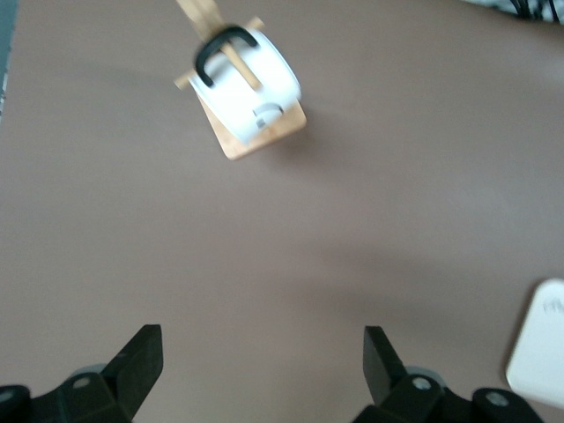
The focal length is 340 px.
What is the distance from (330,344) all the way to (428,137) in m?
0.428

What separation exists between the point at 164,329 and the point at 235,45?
21.50 inches

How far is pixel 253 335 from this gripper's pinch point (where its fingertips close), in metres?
0.525

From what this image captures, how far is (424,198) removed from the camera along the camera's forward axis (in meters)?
0.629

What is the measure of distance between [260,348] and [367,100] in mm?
510

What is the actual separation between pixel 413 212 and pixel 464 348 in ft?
0.909

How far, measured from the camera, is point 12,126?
25.65 inches

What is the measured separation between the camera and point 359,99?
0.623m

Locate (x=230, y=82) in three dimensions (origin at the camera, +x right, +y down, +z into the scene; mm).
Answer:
(-55, -133, 342)

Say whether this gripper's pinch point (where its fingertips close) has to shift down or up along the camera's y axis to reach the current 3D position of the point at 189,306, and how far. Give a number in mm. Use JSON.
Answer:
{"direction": "down", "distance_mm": 114}

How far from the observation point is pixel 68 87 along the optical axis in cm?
64.4

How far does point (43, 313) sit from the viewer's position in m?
0.673

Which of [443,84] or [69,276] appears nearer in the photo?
[443,84]

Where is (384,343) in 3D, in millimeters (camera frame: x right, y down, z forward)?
(39, 50, 132)

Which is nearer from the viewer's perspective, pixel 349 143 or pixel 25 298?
pixel 349 143

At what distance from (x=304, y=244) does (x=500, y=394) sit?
21.57 inches

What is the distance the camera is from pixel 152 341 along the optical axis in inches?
5.47

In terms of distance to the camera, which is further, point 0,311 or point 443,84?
point 0,311

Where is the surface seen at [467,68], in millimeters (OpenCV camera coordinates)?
(329, -264, 609)

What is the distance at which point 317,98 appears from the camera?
62.6 centimetres

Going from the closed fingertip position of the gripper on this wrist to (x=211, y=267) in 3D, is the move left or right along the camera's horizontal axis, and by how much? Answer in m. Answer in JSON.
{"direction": "left", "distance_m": 0.131}

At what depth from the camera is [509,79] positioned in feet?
1.991

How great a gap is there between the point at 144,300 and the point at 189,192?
8.98 inches

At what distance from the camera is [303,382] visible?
25.98 inches

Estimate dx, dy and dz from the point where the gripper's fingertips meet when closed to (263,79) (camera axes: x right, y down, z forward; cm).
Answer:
(-1.0, -19.7, 17.5)
